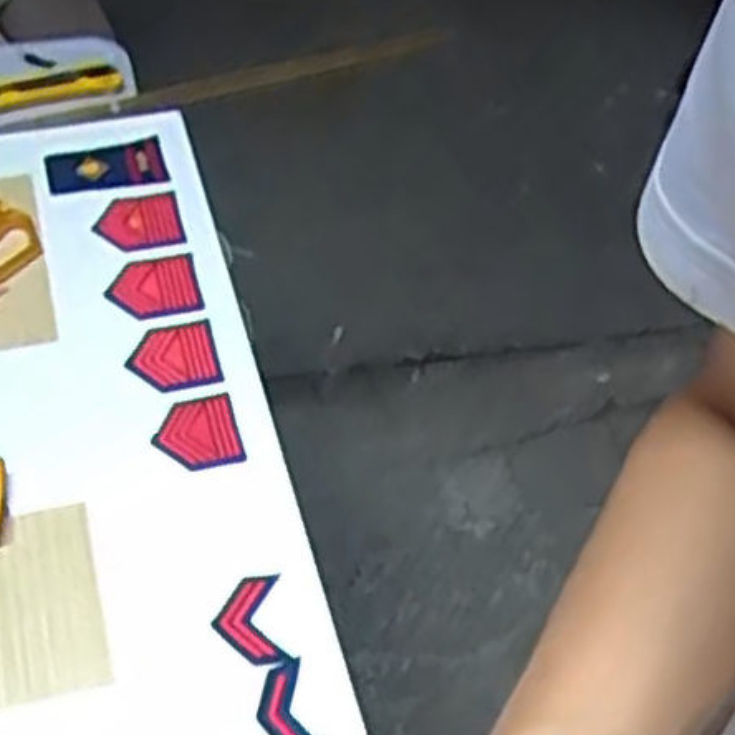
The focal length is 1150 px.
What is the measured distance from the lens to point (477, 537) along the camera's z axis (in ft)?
5.368

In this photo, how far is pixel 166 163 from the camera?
1005mm

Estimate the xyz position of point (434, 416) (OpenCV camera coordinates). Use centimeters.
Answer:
(10.3, 7.6, 178.4)

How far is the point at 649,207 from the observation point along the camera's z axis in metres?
0.396

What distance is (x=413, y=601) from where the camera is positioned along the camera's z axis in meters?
1.562

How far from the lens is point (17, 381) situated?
2.703 feet

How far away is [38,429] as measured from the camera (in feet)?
2.579

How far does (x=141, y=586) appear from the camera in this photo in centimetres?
73.9

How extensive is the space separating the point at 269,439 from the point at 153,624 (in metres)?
0.160

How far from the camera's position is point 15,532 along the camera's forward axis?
0.754 m

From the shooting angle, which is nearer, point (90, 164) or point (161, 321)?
point (161, 321)

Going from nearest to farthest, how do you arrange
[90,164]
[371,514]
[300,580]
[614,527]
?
1. [614,527]
2. [300,580]
3. [90,164]
4. [371,514]

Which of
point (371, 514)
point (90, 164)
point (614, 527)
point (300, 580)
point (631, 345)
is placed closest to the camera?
point (614, 527)

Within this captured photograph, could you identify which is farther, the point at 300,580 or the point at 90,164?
the point at 90,164

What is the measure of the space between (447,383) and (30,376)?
3.540 feet

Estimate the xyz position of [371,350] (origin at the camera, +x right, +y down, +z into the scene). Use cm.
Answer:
(0.7, -2.8, 195.5)

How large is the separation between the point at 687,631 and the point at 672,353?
5.068 feet

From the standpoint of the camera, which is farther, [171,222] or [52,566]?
[171,222]

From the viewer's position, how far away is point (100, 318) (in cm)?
88.2

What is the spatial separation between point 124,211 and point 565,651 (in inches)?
27.10

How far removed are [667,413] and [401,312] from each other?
5.209ft

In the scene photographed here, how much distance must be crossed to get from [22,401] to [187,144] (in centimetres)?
33.9

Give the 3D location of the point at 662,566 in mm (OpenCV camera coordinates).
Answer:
(101, 69, 393)
